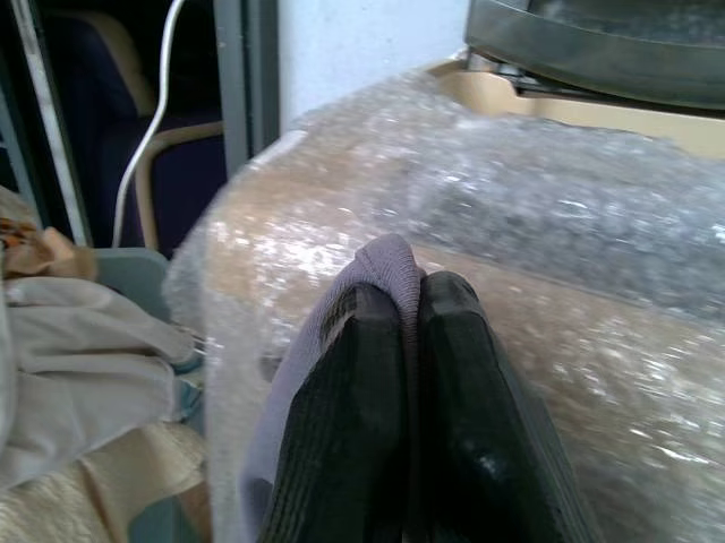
Question: What distance separates the lilac garment @ (381, 266) from the camera, in inches? A rough figure will do. Return JSON.
Answer: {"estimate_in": 4}

Question: From where the camera sits, does the point at (49, 471) lie nearer than the point at (671, 213)? Return JSON.
Answer: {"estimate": false}

Question: Can you measure the point at (49, 471) to the point at (445, 318), in inches? A rough figure will do. Return JSON.
Answer: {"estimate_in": 15}

